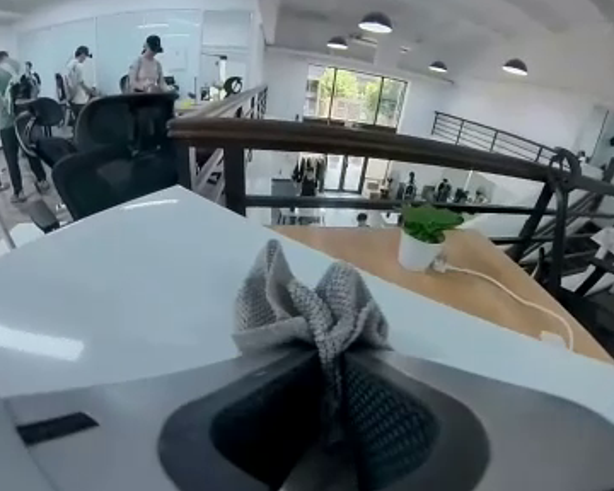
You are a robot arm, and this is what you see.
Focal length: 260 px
How much farther off is point (556, 241) than the grey cloth at (312, 306) (metres)?
0.68

Is point (365, 328) located more distant from the camera compared to point (188, 60)? True or false?
false

quick check: point (406, 249) or point (451, 179) closer to cam?
point (406, 249)

How far does point (179, 46) lie from the point of view of this shot (metres)?
3.93

I need the actual distance from the grey cloth at (312, 306) to point (556, 241), not the on-screen one. (Unit: metres)
1.21

